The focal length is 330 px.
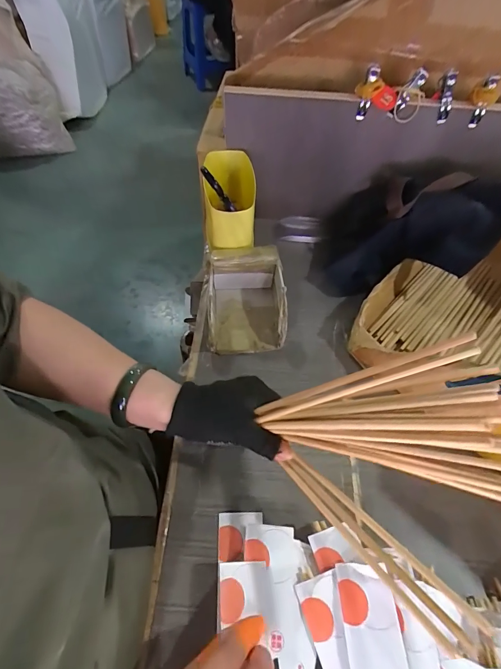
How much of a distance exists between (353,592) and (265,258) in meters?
0.38

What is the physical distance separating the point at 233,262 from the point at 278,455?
0.27m

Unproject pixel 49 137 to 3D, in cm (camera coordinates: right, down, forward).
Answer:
(-96.7, -94.6, 160.7)

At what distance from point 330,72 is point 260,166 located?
0.602ft

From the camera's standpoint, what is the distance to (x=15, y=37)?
53.70 inches

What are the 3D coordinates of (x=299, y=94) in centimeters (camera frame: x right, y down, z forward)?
(7.1, -35.0, 48.7)

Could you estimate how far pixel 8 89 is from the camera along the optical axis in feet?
4.77

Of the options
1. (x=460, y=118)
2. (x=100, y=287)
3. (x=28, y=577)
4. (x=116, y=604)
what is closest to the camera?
(x=28, y=577)

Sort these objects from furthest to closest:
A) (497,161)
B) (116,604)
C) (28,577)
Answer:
(497,161) > (116,604) > (28,577)

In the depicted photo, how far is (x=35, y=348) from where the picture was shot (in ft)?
1.02

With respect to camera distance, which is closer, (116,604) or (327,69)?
(116,604)

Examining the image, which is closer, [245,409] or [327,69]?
[245,409]

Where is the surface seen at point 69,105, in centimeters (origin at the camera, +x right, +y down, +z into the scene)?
(-98.7, -124.7, 182.2)

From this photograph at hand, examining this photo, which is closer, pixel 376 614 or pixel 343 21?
pixel 376 614

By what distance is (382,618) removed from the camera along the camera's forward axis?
0.885ft

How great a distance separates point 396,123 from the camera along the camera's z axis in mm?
476

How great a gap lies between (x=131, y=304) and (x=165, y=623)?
3.809 ft

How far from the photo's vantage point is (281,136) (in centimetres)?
57.1

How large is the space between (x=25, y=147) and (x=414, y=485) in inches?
84.92

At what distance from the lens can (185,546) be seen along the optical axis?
333 mm

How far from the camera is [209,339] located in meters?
0.44

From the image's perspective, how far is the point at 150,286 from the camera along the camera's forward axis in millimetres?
1319

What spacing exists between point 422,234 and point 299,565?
451mm
